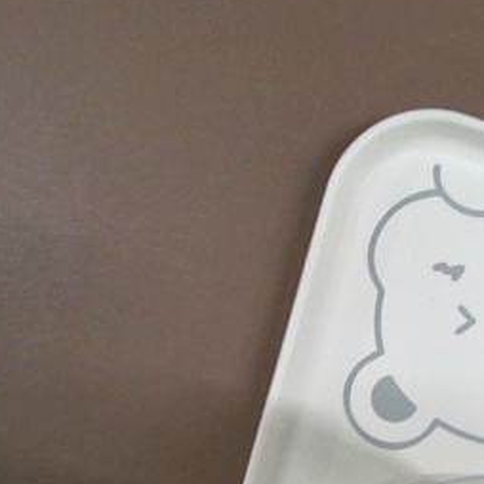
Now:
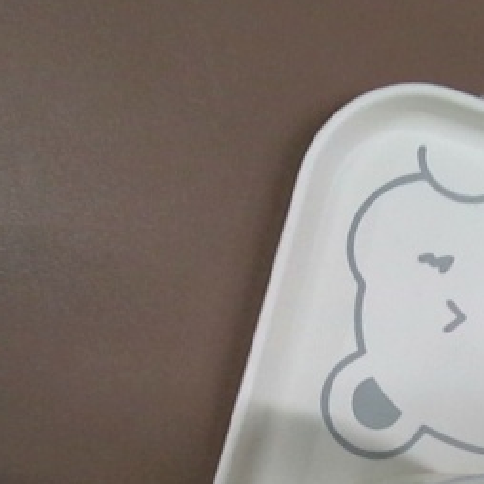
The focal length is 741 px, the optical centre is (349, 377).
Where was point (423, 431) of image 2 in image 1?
[436, 424]
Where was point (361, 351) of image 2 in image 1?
[380, 351]
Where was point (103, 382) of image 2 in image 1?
[146, 377]
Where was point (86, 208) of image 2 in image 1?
[132, 220]
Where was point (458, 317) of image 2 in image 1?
[468, 320]
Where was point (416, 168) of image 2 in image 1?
[431, 185]
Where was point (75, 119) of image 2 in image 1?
[122, 139]
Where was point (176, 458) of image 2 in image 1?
[211, 447]
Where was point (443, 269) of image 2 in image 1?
[455, 277]
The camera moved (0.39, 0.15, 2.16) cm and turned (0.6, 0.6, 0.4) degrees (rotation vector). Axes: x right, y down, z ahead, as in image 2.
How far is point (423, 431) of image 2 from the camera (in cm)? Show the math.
In image 1: (436, 424)
Lens distortion: small
Corrected for the turn = (436, 424) rotated by (-0.6, -0.6, -0.4) degrees = (429, 431)
Disparity in x = 429 - 423 = 6 px, too small to triangulate
Estimated depth ≈ 21.7 cm
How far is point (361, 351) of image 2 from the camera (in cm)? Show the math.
In image 1: (380, 351)
Lens distortion: small
Corrected for the turn = (380, 351) rotated by (-0.6, -0.6, -0.4) degrees = (372, 359)
Disparity in x = 372 - 361 = 11 px
Pixels from centre = 372 - 349 = 23 px
Depth = (focal length · move right - pixels from centre · move ahead) / disparity = (741 · 0.39 - 23 · 2.16) / 11 = (288.99 - 49.68) / 11 = 239.31 / 11 = 21.8 cm
